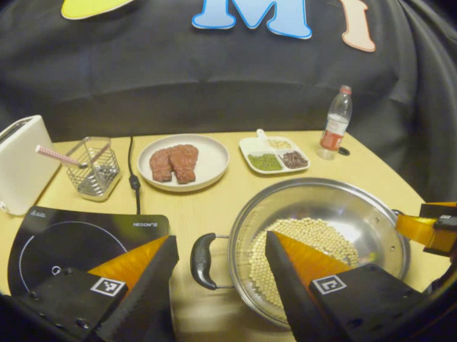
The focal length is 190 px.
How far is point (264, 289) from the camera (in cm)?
17.5
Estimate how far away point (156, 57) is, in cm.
45.6
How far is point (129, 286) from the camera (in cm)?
7.1
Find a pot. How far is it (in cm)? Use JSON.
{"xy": [308, 197], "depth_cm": 28.5}
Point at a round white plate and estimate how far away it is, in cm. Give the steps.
Location: (212, 161)
Edges: (138, 162), (228, 162)
Size in the image = 228 − 138 = 90 px
Physical size ≈ 22.3 cm
Distance from the camera = focal length × physical size / size in the image = 190 × 22.3 / 90 = 47.1 cm
